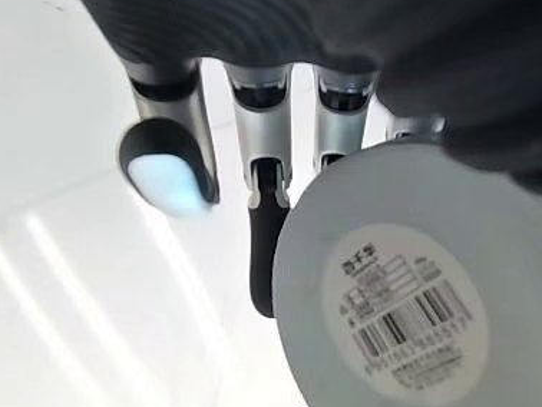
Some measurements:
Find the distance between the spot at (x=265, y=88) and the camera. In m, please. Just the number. 0.127
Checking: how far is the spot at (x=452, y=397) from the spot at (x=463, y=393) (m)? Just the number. 0.003
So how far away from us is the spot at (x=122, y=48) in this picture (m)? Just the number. 0.094
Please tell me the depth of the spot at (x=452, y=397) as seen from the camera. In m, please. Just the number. 0.082
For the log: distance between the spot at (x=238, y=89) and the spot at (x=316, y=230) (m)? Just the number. 0.053
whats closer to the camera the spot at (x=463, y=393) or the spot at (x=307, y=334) spot at (x=463, y=393)
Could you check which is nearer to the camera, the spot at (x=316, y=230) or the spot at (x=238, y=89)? spot at (x=316, y=230)
